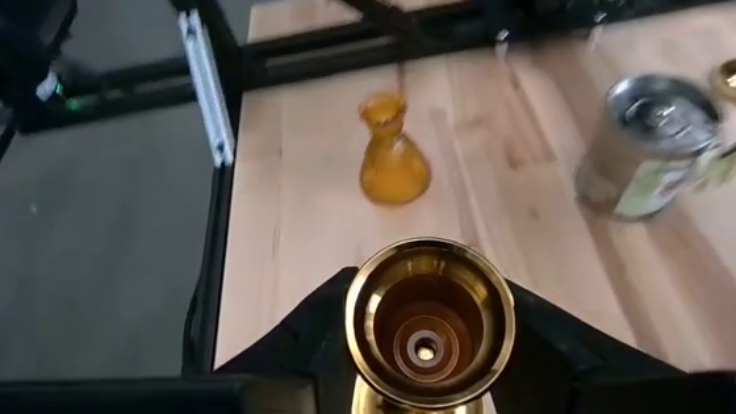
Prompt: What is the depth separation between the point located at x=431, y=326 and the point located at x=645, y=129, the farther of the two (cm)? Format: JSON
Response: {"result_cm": 20.5}

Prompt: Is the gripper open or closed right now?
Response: The gripper is closed around a shiny gold-coloured object.

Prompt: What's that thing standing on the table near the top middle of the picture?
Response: It's a small amber vase-like container with a narrow neck and a flared top.

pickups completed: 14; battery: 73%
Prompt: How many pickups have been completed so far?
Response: 14 pickups

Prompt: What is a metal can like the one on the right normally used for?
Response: Holding food or drink

